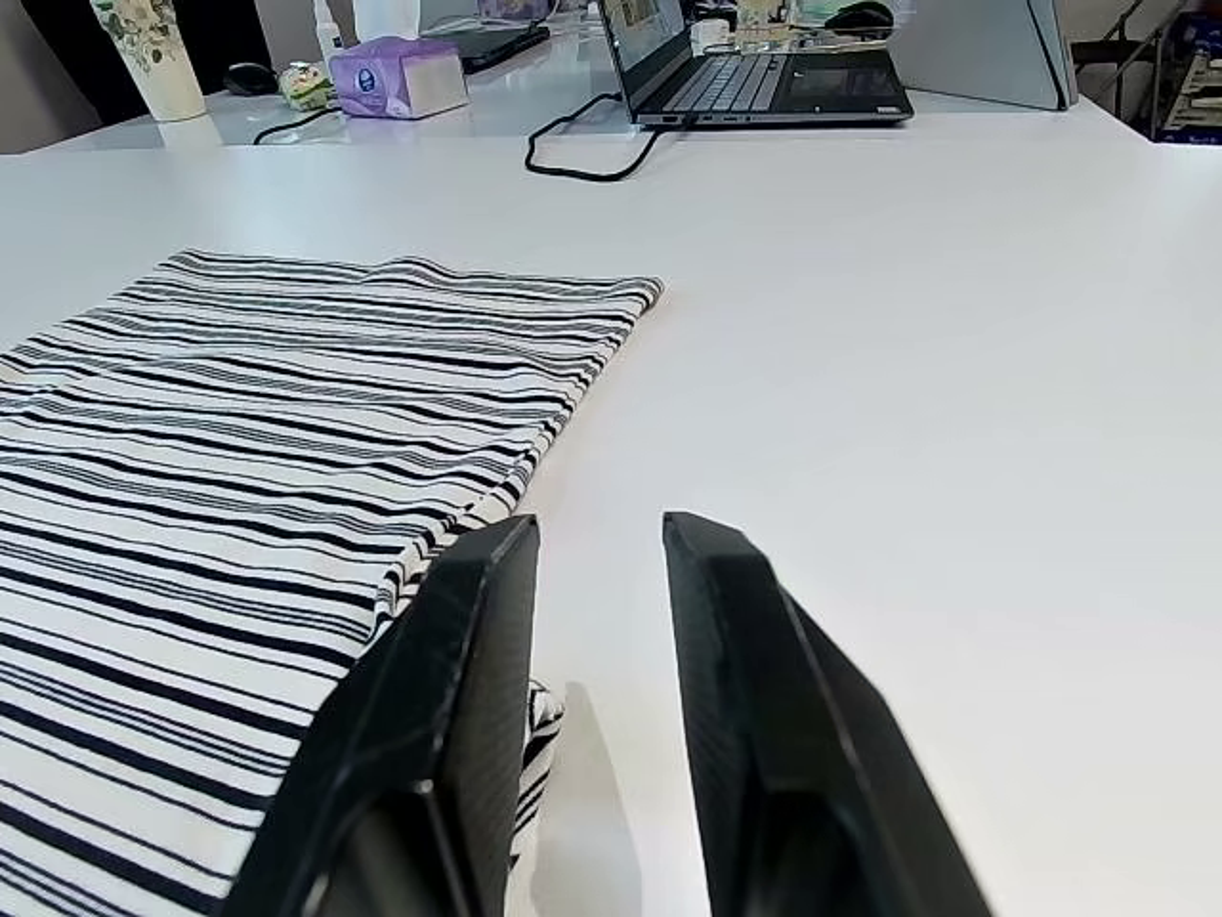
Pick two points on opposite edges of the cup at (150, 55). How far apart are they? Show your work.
Real size: about 7.4 cm
Edges: (126, 68), (181, 41)
Apparent size = sqrt((181 - 126)^2 + (68 - 41)^2) = 61 px
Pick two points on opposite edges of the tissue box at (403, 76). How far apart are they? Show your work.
Real size: about 14.6 cm
Edges: (335, 90), (461, 65)
Apparent size = sqrt((461 - 335)^2 + (90 - 65)^2) = 128 px
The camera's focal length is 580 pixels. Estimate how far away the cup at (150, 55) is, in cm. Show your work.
Distance = focal length * real size / apparent size = 580 * 7.4 / 61 = 70.4 cm
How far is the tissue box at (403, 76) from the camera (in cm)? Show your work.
Distance = focal length * real size / apparent size = 580 * 14.6 / 128 = 66.2 cm
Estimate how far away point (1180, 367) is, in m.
0.24
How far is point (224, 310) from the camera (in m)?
0.33
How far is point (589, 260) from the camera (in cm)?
35.0
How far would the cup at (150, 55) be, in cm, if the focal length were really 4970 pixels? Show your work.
Distance = focal length * real size / apparent size = 4970 * 7.4 / 61 = 602.9 cm
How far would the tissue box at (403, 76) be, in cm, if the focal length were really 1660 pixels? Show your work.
Distance = focal length * real size / apparent size = 1660 * 14.6 / 128 = 189.3 cm
